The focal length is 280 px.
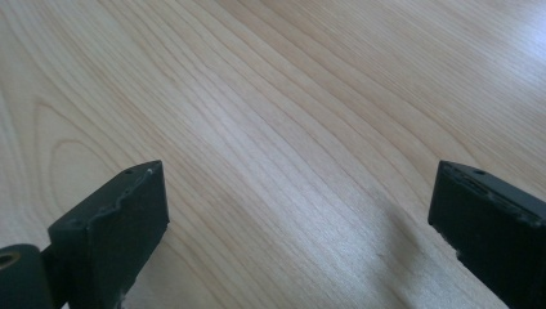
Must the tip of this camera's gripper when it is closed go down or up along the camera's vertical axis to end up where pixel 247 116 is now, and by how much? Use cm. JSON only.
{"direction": "up", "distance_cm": 2.4}

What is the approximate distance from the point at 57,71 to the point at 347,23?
16.0cm

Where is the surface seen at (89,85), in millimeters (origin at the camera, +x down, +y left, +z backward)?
(-35, 93, -141)

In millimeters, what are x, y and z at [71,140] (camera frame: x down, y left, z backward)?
(-6, 91, -126)

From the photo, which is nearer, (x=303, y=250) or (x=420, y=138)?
(x=303, y=250)

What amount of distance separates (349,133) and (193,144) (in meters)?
0.07

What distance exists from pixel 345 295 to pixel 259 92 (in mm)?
96

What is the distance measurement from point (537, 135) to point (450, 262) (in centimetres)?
7.8

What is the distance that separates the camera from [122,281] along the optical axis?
0.07 meters

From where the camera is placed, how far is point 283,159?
12.2 cm

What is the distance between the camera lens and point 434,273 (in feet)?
0.33

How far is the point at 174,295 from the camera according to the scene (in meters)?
0.10

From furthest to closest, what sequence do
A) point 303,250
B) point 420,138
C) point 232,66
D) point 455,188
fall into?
1. point 232,66
2. point 420,138
3. point 303,250
4. point 455,188

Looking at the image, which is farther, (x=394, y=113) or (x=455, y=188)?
(x=394, y=113)

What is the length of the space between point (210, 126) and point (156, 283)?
0.07 m

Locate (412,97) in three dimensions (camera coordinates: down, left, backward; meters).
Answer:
(-0.028, -0.069, -0.137)

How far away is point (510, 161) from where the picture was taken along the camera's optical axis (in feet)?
0.40

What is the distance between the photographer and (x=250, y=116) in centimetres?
13.2

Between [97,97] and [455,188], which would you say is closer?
[455,188]

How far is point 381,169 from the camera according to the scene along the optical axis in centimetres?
12.0

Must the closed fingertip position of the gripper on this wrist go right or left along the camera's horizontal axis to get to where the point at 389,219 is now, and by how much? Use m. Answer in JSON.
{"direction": "right", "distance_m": 0.037}

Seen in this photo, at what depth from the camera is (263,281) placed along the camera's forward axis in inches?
3.91

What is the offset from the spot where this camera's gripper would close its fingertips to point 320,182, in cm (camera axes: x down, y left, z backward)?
(0.5, -1.1, -0.4)

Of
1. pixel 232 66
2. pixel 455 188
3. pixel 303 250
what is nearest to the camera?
pixel 455 188

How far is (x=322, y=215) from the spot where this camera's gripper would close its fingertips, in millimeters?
21

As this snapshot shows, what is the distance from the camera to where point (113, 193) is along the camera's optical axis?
0.07m

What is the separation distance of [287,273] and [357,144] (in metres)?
0.06
